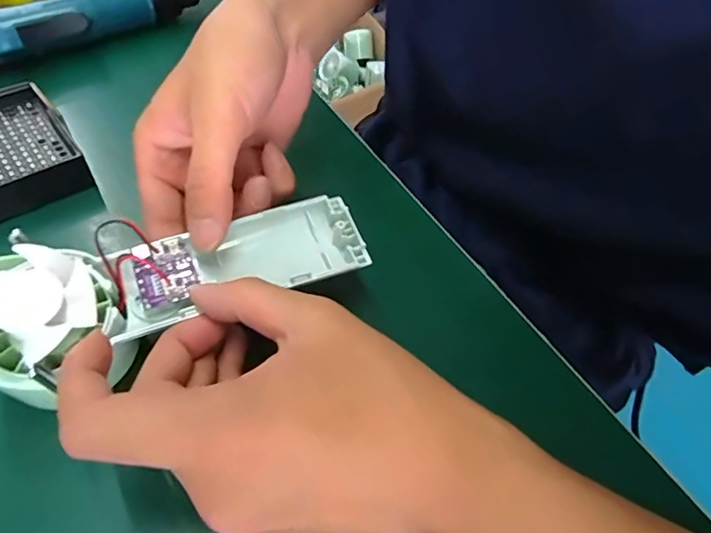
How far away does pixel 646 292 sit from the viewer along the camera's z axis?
0.945ft

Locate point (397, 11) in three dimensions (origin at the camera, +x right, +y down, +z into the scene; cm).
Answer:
(2.5, -16.0, 29.9)

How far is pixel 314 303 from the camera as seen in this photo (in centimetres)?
17.9

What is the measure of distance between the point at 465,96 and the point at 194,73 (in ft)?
0.573

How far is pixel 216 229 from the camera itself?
0.205 metres

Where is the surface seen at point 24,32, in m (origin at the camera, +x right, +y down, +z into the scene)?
(-0.238, -0.168, 0.318)

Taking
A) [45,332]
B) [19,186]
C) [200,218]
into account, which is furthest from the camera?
[19,186]

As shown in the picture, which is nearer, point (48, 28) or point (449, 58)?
point (449, 58)

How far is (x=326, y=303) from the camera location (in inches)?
7.07

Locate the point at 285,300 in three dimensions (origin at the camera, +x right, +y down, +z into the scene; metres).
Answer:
(-0.027, 0.013, 0.180)

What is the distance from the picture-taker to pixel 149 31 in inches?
15.45

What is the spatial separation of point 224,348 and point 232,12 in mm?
157

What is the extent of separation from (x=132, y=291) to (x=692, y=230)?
10.59 inches

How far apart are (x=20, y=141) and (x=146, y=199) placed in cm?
12.4

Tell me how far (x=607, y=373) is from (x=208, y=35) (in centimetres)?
33.2

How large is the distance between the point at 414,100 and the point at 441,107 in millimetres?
28

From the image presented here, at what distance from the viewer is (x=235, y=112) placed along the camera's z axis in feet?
0.674

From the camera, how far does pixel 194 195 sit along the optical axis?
7.96 inches

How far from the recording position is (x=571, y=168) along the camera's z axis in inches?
11.06

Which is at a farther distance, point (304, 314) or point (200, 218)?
point (200, 218)

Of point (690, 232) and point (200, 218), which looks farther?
point (690, 232)

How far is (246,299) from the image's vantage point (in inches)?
7.17

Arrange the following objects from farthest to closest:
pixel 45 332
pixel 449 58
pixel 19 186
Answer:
pixel 449 58, pixel 19 186, pixel 45 332
